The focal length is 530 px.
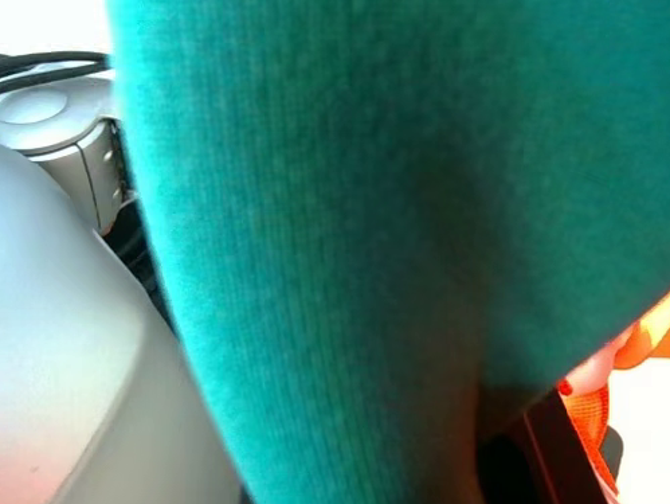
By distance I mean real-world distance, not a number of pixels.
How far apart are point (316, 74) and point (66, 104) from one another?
0.250m

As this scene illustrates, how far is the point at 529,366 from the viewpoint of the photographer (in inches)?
2.56

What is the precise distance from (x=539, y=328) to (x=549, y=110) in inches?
1.01

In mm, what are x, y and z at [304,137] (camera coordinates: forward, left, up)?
(49, 3, 11)

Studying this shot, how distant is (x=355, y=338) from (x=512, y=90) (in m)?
0.030

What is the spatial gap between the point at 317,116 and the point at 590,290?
0.038 metres

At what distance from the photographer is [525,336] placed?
64 mm

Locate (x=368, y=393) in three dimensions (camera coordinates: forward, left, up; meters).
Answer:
(0.056, -0.004, -0.015)

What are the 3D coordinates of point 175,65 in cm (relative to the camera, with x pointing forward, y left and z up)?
(4.5, 1.4, 1.6)

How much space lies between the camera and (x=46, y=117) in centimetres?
24.7

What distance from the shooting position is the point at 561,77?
0.175 feet

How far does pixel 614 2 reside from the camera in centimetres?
5.0

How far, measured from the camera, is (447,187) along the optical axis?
5.6 cm

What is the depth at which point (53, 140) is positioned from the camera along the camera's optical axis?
0.240 m

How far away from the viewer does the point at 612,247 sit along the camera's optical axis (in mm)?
60

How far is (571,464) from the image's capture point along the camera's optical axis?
62mm

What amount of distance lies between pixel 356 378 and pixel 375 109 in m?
0.028

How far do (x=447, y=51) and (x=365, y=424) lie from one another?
0.039 metres
